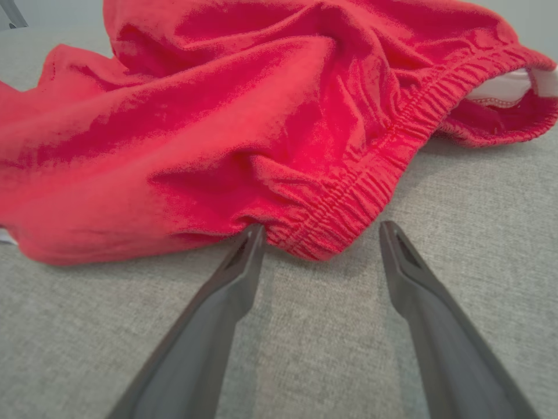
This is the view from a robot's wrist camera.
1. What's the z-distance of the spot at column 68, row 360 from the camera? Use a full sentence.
From the lens, the spot at column 68, row 360 is about 106 millimeters away.
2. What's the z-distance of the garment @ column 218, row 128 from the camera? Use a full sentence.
From the lens, the garment @ column 218, row 128 is about 117 millimeters away.
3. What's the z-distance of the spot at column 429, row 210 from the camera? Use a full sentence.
From the lens, the spot at column 429, row 210 is about 128 millimeters away.
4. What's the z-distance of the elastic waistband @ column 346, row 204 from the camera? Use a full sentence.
From the lens, the elastic waistband @ column 346, row 204 is about 106 millimeters away.
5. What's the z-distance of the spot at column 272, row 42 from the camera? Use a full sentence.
From the lens, the spot at column 272, row 42 is about 126 millimeters away.
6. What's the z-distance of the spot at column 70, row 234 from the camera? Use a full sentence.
From the lens, the spot at column 70, row 234 is about 117 millimeters away.
